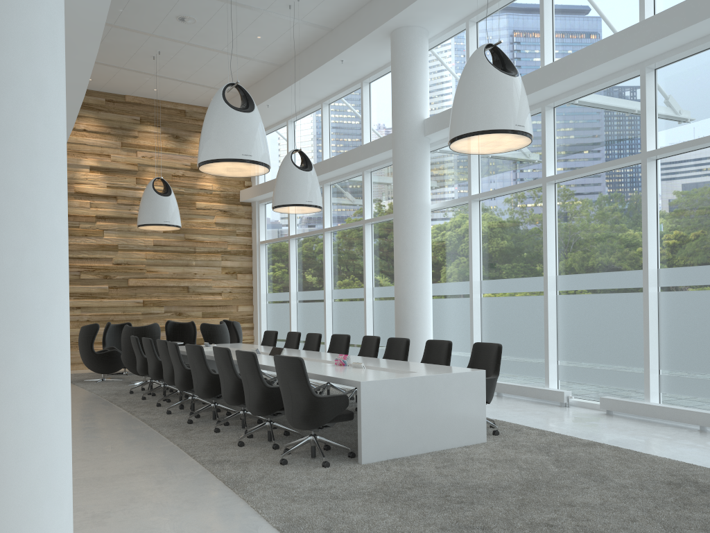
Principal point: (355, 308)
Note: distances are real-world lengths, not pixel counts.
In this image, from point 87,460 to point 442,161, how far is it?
306 inches

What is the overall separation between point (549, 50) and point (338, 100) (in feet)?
19.9

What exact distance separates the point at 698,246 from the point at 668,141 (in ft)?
4.36

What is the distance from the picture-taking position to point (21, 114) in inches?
107

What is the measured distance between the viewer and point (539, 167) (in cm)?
907

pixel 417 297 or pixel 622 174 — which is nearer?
pixel 622 174

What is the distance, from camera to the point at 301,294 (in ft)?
50.1

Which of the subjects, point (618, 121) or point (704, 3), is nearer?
point (704, 3)

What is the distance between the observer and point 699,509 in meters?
4.09

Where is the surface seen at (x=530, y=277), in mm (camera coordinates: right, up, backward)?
(2639, 480, -9268)

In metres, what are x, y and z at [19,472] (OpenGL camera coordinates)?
(-1.47, -0.72, -2.70)

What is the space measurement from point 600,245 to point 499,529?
215 inches

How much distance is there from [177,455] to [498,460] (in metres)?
3.00

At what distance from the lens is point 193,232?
15980 mm

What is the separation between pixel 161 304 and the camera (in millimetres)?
15562

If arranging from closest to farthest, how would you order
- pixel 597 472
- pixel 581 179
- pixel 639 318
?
pixel 597 472 → pixel 639 318 → pixel 581 179

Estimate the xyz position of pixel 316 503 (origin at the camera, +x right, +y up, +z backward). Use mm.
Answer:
(-271, -1369, -4336)

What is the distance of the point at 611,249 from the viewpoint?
8024 millimetres

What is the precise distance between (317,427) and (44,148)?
10.9 feet

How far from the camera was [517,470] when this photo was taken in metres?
5.10

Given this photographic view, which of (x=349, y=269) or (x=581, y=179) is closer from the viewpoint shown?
(x=581, y=179)

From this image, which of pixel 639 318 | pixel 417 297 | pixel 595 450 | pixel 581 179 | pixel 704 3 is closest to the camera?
pixel 595 450

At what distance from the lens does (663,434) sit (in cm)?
651
